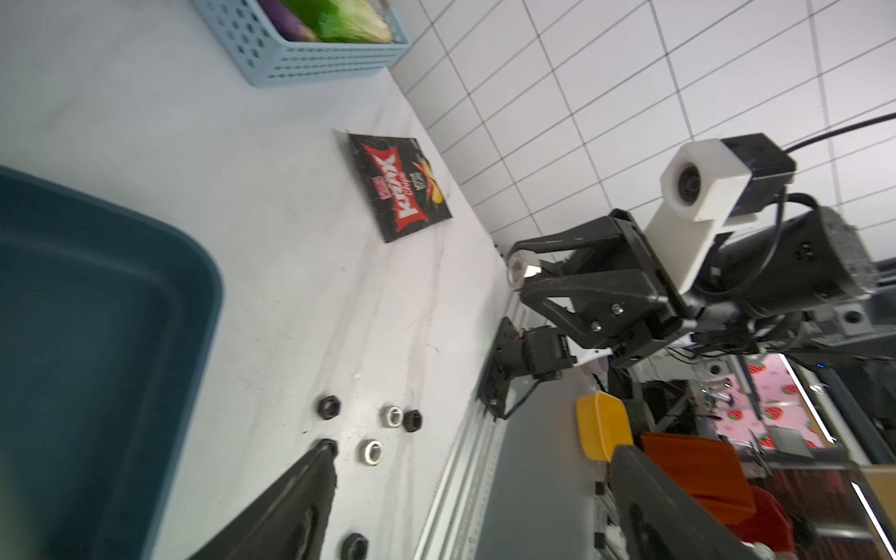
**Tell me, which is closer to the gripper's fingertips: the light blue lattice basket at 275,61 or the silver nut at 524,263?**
The silver nut.

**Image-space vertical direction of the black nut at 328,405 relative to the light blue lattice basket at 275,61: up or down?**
Down.

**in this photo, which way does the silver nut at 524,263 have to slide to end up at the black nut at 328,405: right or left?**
Left.

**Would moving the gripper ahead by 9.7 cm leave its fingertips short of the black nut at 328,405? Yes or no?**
Yes.

